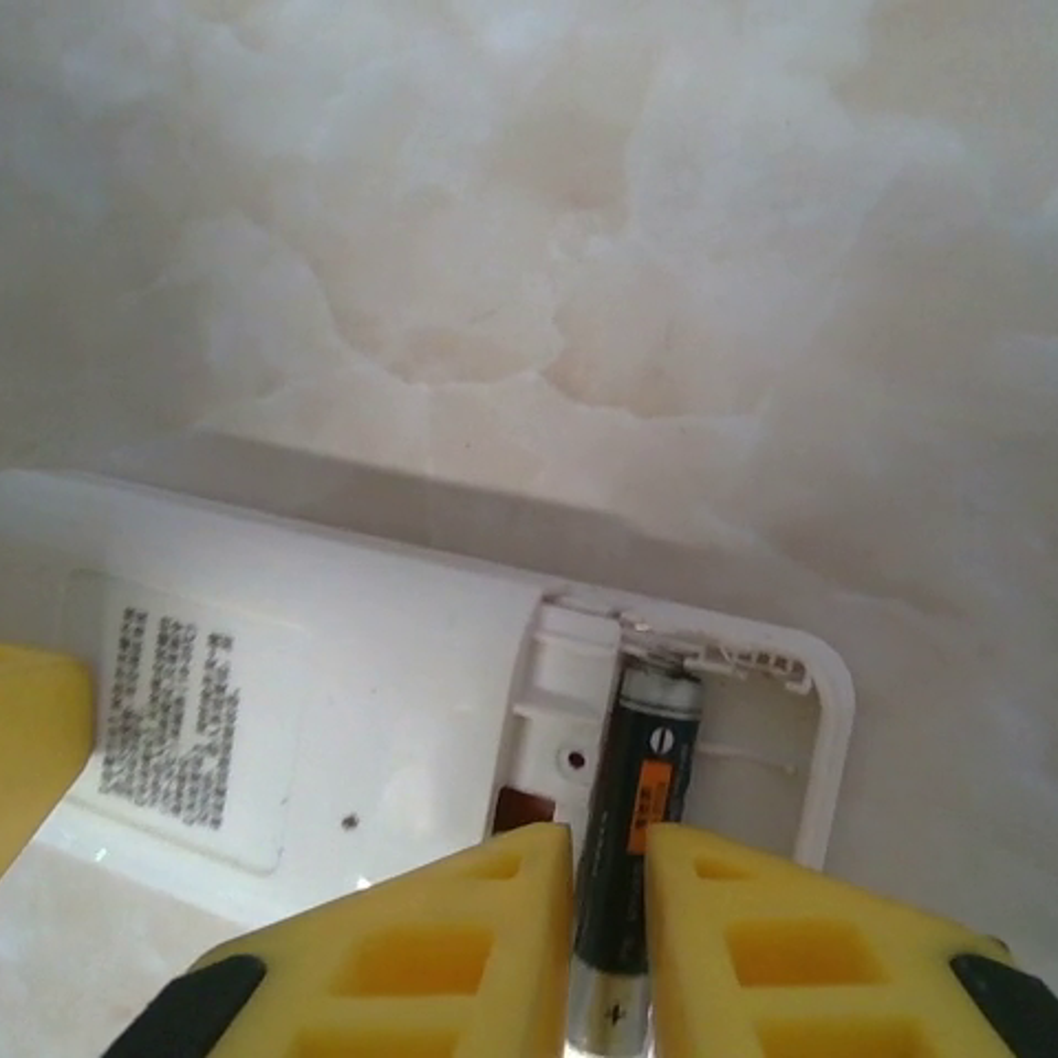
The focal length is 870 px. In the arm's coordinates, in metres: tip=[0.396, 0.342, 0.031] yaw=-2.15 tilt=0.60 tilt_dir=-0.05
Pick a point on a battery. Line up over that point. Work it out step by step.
Battery: pixel (655, 715)
Spot straight below the gripper: (620, 856)
Error right in the picture ≈ 0.004 m
Error up in the picture ≈ 0.016 m
Picture right, in the arm's axes = (cos(yaw), sin(yaw)) = (cos(-2.15), sin(-2.15)) = (-0.547, -0.837)
Picture up, in the arm's axes = (-sin(yaw), cos(yaw)) = (0.837, -0.547)
Move = error right × picture right + error up × picture up = 0.004 × (-0.547, -0.837) + 0.016 × (0.837, -0.547) = (0.011, -0.012) m
Target = tip + move = (0.396, 0.342) + (0.011, -0.012) = (0.407, 0.330) m
Length of the move = √(0.011² + (-0.012)²) = 0.016 m
Lined up already (within 0.02 m)? 0.016 < 0.02, so yes
